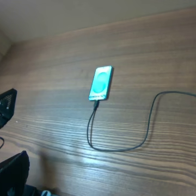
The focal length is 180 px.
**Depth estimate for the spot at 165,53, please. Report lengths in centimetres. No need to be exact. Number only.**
60

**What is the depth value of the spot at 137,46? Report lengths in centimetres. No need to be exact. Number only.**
67

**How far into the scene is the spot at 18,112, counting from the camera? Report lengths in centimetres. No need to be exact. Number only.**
76

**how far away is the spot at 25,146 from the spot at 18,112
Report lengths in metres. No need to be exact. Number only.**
0.18

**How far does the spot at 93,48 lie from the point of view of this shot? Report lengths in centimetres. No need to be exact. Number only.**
78

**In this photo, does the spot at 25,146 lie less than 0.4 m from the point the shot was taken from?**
No.

